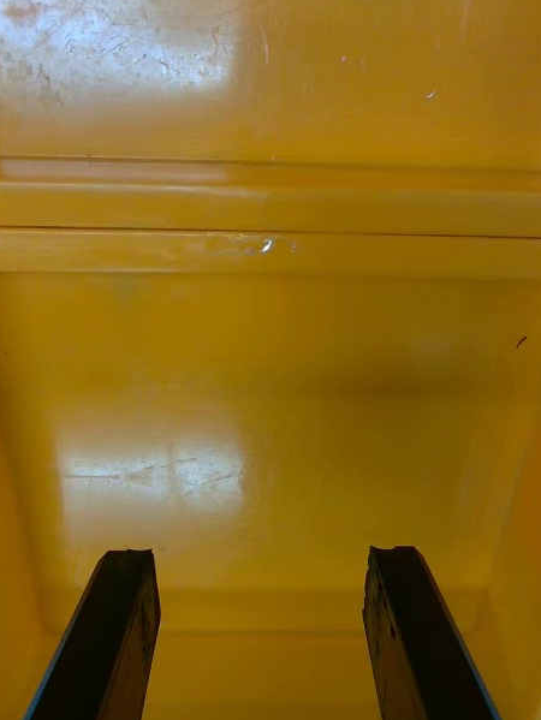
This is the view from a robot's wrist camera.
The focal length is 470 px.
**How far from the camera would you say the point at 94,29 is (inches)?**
Approximately 7 in

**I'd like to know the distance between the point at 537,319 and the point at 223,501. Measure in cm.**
Approximately 20 cm

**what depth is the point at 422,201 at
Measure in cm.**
Approximately 16 cm

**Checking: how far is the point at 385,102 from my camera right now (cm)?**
Approximately 20 cm

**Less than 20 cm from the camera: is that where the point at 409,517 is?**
No

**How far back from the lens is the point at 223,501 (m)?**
Approximately 0.28 m

